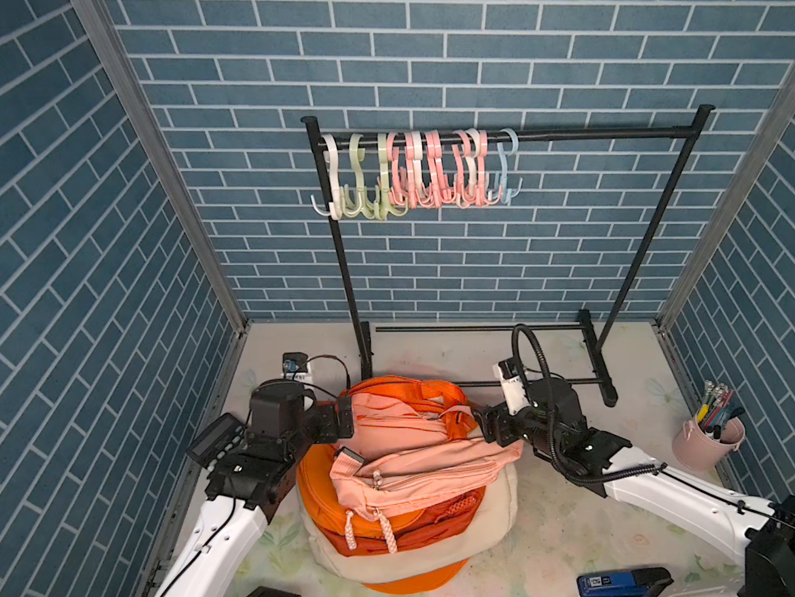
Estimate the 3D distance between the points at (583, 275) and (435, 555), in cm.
77.9
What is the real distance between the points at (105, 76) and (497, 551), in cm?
109.8
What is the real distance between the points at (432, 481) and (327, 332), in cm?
67.7
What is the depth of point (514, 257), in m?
1.103
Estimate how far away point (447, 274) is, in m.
1.151
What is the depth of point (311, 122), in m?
0.662
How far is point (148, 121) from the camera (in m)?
0.839
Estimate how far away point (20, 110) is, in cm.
61.1
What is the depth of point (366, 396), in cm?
87.0
